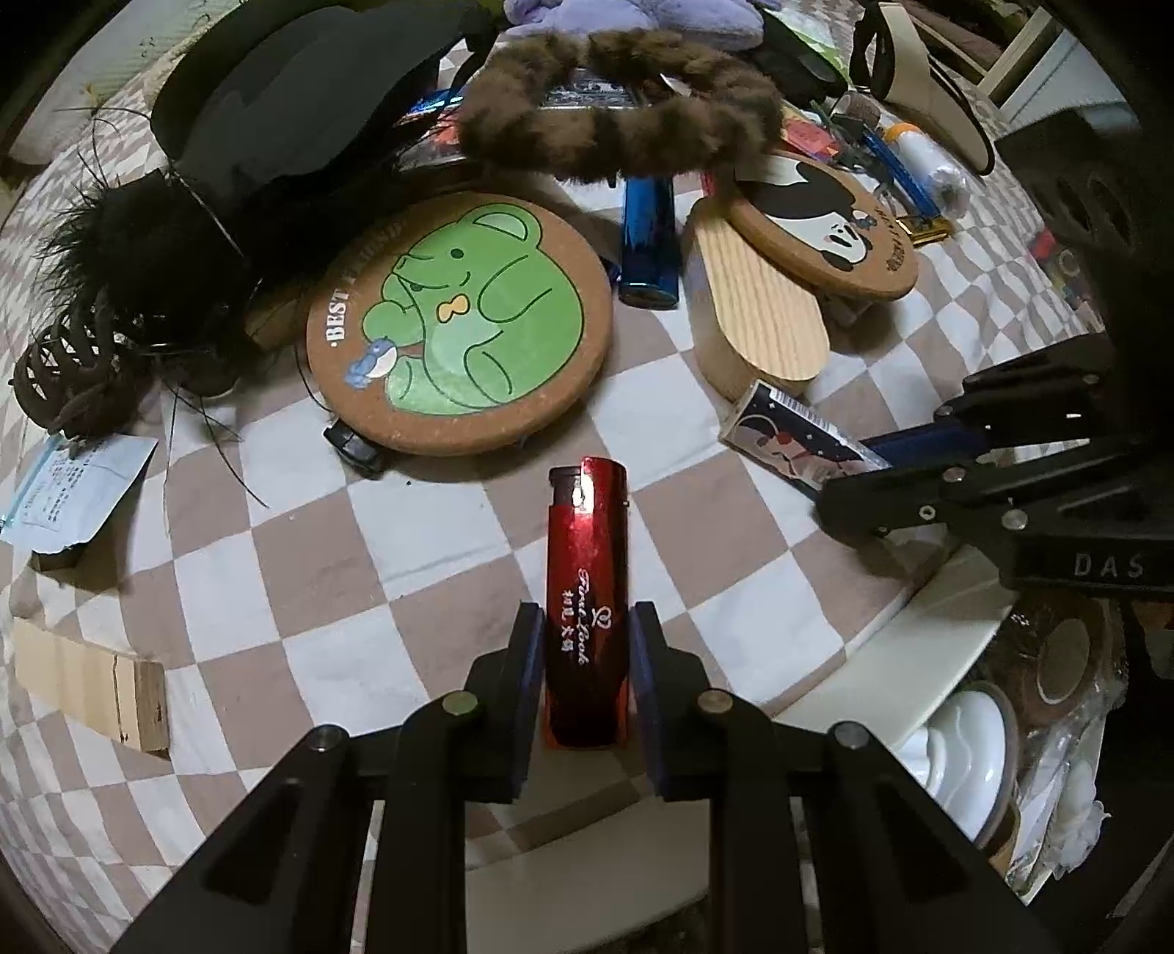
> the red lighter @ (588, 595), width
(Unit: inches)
0.9 inches
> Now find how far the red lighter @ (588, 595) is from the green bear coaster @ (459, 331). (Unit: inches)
3.2 inches
